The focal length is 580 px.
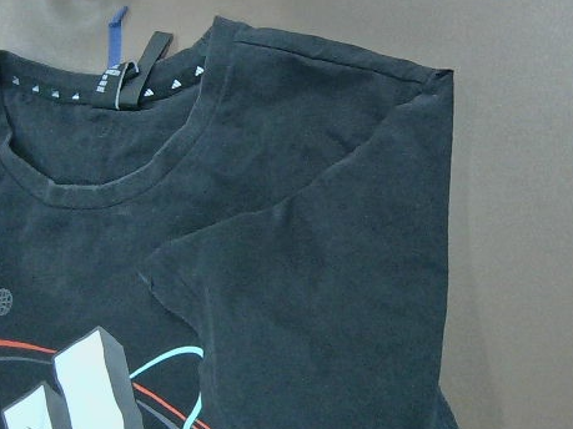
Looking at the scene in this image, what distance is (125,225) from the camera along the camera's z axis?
14.58 inches

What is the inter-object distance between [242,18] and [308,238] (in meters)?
0.156

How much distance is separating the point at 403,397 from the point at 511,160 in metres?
0.132

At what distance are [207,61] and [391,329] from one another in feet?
0.648

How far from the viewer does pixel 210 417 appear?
1.032 feet

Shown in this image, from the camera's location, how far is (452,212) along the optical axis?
0.987 ft

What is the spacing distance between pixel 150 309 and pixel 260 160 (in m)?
0.112

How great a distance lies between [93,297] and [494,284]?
24.1 cm

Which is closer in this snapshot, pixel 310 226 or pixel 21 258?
pixel 310 226

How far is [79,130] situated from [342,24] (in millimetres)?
193

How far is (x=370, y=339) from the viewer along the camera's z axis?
29.4cm

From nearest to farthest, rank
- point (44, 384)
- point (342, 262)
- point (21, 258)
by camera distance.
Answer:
point (342, 262), point (44, 384), point (21, 258)

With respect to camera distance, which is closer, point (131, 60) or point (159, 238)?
point (159, 238)

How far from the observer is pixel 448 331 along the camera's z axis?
290mm

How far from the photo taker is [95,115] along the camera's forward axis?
39.8cm

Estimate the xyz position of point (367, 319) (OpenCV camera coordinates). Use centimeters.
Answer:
(4.2, 5.4, 29.7)

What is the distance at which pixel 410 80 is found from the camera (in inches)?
12.47

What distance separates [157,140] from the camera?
0.376 m

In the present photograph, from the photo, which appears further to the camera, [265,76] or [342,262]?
[265,76]

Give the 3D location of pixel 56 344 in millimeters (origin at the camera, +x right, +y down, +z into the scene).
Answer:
(-145, 82, 374)

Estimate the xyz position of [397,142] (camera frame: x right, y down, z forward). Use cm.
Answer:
(6.0, -3.9, 30.9)

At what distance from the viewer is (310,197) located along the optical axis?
12.87 inches

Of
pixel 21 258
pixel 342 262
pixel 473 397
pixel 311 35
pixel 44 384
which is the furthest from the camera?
pixel 21 258
